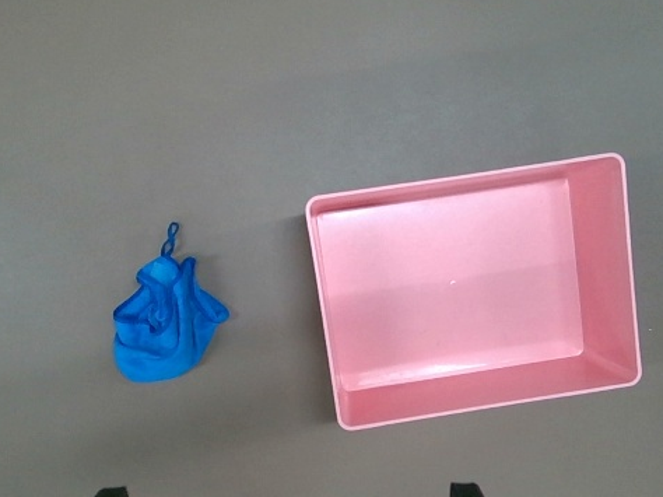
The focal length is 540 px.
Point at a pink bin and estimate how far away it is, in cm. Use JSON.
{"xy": [477, 291], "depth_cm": 63.7}
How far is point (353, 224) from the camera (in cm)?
62.5
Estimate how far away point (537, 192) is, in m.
0.625
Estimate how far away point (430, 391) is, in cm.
61.3
